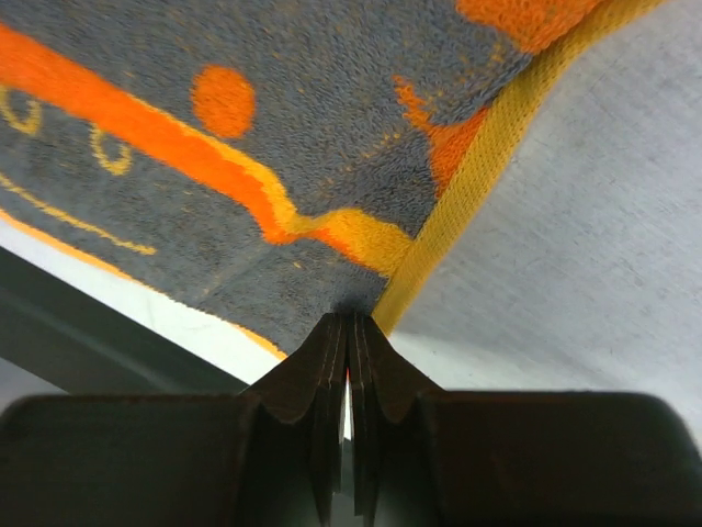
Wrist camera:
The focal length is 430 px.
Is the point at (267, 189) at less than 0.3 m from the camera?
Yes
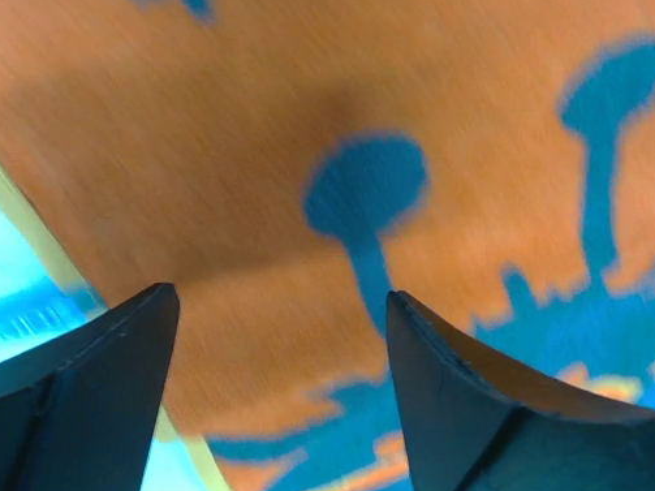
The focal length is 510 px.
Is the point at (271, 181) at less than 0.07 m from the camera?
No
